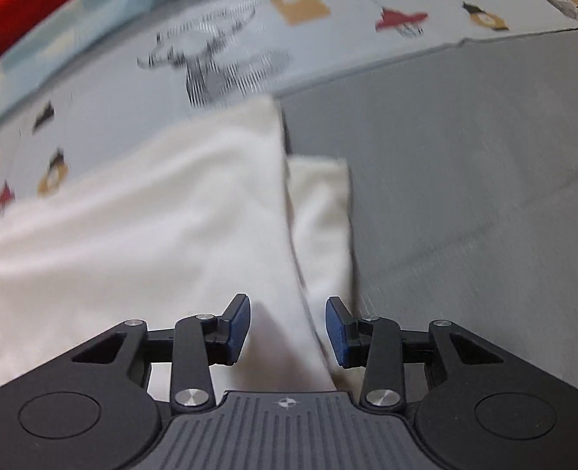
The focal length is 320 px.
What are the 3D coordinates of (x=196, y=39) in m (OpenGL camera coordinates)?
(-0.132, 0.280, -0.395)

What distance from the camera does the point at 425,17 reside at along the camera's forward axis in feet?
1.082

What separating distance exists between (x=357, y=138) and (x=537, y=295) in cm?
19.5

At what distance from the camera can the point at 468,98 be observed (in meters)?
0.264

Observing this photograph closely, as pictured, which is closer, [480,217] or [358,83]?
[480,217]

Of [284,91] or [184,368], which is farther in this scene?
[284,91]

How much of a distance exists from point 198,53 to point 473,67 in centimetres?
34.3

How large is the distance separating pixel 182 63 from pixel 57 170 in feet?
0.723

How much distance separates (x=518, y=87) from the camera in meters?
0.259

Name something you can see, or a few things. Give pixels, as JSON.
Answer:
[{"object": "white garment", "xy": [127, 240]}]

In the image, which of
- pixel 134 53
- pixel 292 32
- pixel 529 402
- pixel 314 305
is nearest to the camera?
pixel 529 402

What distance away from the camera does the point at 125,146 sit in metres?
0.328

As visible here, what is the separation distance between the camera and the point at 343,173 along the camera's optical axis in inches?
10.00

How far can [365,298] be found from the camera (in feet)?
0.700

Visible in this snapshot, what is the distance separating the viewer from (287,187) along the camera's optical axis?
0.250m

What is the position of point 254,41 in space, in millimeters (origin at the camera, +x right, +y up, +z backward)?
(-43, 244, -361)

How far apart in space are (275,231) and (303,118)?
121mm

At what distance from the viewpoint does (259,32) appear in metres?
0.368
